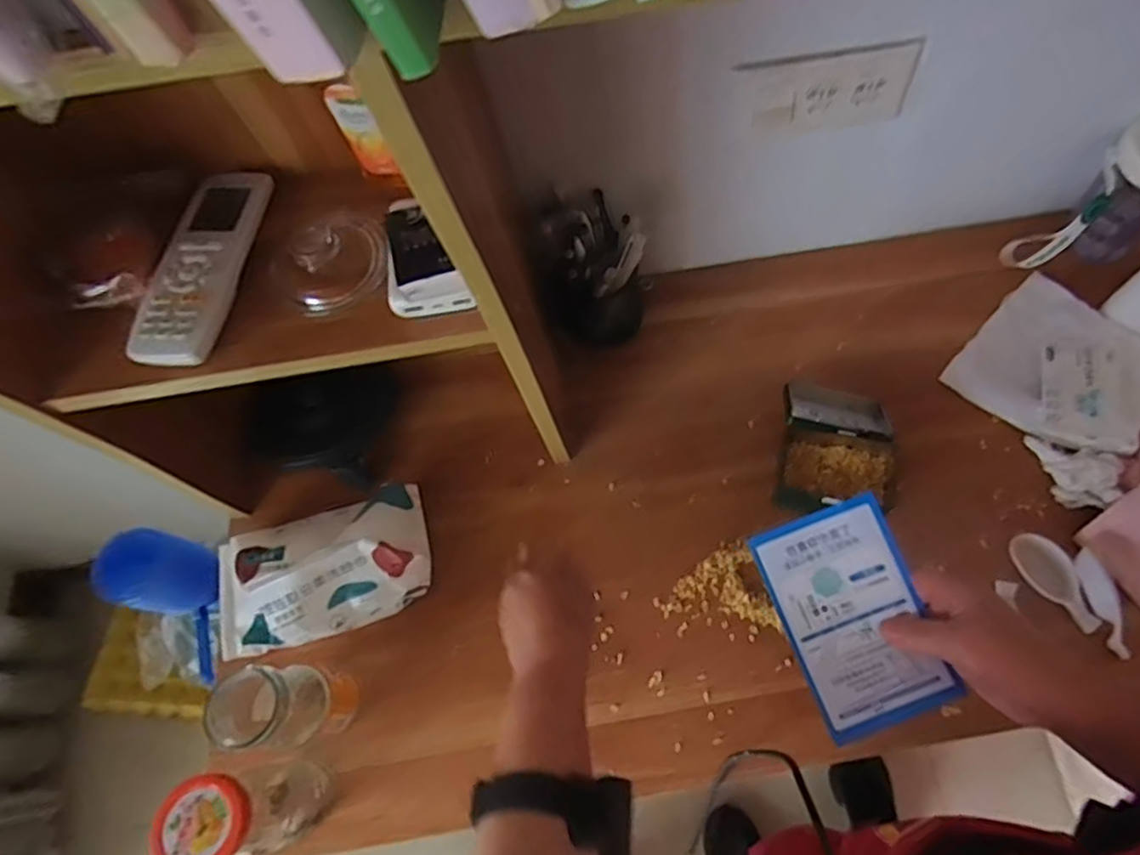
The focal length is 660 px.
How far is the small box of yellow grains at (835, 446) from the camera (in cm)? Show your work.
Edges: (808, 382), (808, 513)
Physical size across the line of sight ≈ 12.1 cm
Size in pixels = 513 - 382 = 131 px
Distance = focal length · physical size / size in pixels = 660 · 12.1 / 131 = 61.0 cm
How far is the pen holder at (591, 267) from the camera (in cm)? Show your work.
Edges: (594, 187), (594, 346)
Physical size across the line of sight ≈ 15.3 cm
Size in pixels = 346 - 187 = 159 px
Distance = focal length · physical size / size in pixels = 660 · 15.3 / 159 = 63.5 cm
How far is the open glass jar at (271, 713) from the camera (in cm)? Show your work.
Edges: (204, 710), (359, 701)
Physical size across the line of sight ≈ 11.8 cm
Size in pixels = √((359 - 204)² + (710 - 701)²) = 155 px
Distance = focal length · physical size / size in pixels = 660 · 11.8 / 155 = 50.2 cm
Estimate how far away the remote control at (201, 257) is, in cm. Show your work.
Edges: (242, 171), (160, 367)
Physical size across the line of sight ≈ 14.4 cm
Size in pixels = √((242 - 160)² + (367 - 171)²) = 212 px
Distance = focal length · physical size / size in pixels = 660 · 14.4 / 212 = 44.8 cm
